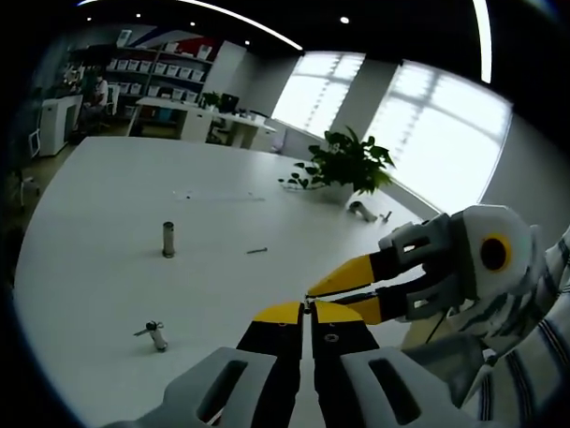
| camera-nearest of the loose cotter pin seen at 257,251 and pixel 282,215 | The loose cotter pin seen at 257,251. |
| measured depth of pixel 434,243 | 12.3 centimeters. |
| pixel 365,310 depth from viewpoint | 11.5 centimeters. |
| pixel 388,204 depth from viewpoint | 146.2 centimeters. |
